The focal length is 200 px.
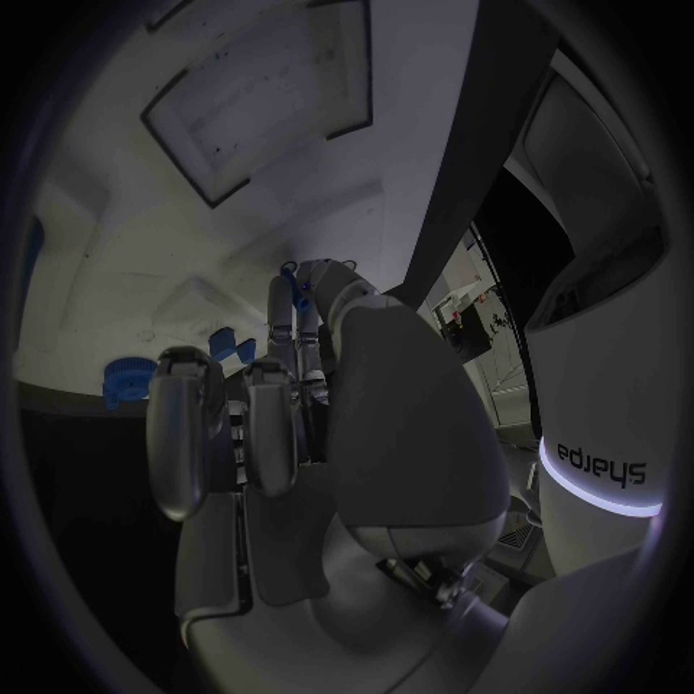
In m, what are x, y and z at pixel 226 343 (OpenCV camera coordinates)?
(-0.098, -0.002, 0.148)

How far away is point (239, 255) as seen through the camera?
0.10m

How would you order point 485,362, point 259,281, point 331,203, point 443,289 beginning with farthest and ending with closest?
1. point 485,362
2. point 443,289
3. point 259,281
4. point 331,203

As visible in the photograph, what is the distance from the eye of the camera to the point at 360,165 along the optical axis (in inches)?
3.47

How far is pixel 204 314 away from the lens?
12.4cm

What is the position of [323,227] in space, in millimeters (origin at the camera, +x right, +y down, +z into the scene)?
(-12, -58, 111)

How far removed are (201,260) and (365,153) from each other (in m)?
0.10

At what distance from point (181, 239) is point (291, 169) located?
0.207ft

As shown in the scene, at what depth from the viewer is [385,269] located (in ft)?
0.67

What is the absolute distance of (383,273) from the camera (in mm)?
212

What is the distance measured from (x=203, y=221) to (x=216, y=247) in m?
0.02

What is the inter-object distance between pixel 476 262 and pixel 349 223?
2.77m

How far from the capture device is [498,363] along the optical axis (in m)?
3.06

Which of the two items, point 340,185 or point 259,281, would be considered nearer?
point 340,185

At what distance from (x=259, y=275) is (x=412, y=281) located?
0.23 meters

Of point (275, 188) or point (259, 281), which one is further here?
point (259, 281)

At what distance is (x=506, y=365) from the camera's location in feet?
9.61

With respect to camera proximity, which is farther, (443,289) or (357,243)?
(443,289)

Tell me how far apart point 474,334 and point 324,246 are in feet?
6.18

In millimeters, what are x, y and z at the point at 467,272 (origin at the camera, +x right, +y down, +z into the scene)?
(1102, -519, 1454)

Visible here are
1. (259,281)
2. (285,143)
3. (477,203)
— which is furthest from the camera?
(477,203)

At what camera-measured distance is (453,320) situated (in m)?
1.68

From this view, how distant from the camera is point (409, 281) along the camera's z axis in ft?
0.88
